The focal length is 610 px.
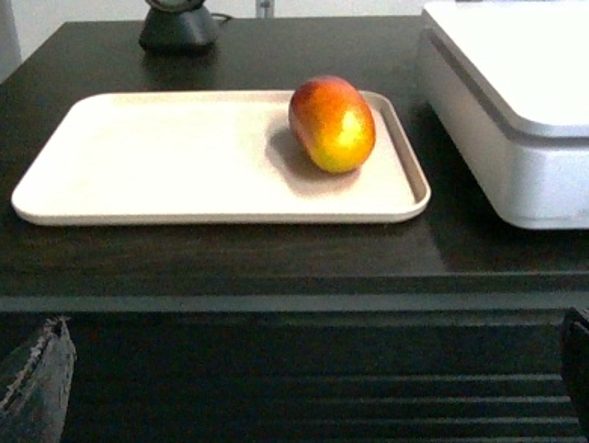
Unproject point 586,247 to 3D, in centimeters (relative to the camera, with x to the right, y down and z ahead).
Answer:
(18.6, 1.6, 40.0)

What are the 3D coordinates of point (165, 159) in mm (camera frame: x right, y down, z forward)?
(-107, -52, 499)

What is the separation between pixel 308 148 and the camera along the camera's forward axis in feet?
1.512

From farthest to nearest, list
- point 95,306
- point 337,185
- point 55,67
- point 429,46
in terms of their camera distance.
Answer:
point 55,67 → point 429,46 → point 337,185 → point 95,306

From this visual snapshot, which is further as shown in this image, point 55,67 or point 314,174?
point 55,67

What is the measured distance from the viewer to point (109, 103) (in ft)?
1.927

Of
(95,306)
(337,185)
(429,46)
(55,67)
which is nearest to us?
(95,306)

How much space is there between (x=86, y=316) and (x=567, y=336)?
1.109ft

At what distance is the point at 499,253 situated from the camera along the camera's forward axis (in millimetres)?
396

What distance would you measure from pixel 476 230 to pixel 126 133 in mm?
312

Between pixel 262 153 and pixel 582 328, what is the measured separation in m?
0.424

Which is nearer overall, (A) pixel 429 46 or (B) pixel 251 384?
(B) pixel 251 384

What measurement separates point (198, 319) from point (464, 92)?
254mm

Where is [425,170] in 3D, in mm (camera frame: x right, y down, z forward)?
(103, -41, 486)

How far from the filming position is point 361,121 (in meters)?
0.457

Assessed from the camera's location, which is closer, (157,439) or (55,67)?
(157,439)

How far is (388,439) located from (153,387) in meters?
0.170

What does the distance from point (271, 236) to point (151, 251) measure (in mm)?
80

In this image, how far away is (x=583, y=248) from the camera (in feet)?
1.308

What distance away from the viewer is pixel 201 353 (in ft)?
1.308

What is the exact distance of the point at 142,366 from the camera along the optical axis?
401 millimetres

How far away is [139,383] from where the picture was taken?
0.408 m

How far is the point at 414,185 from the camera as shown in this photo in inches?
18.05
